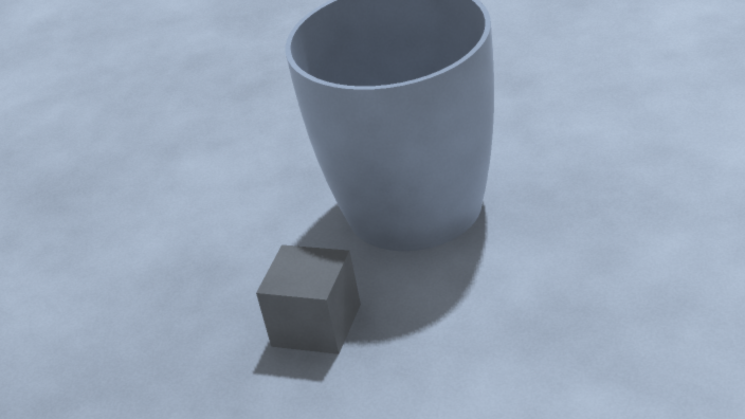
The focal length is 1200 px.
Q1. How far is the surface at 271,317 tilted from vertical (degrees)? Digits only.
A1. 0

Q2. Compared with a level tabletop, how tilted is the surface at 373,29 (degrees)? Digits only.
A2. 88

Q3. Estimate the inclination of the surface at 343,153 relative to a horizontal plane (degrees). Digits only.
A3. 85

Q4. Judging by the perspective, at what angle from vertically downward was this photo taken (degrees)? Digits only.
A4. 53

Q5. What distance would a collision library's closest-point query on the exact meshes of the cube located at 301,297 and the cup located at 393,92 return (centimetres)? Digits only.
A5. 2.4

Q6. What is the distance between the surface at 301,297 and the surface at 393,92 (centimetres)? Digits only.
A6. 7.2

